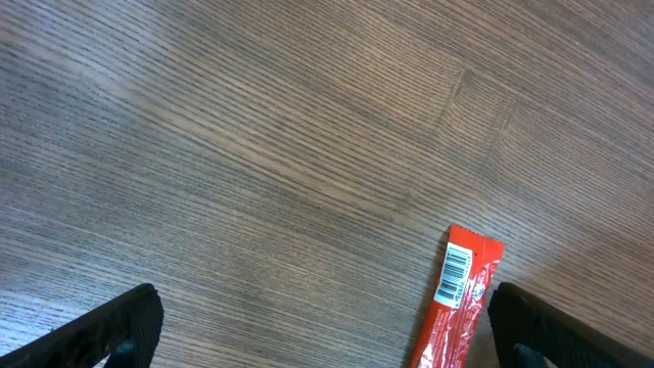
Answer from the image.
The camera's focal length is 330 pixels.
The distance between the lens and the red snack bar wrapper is 0.182 m.
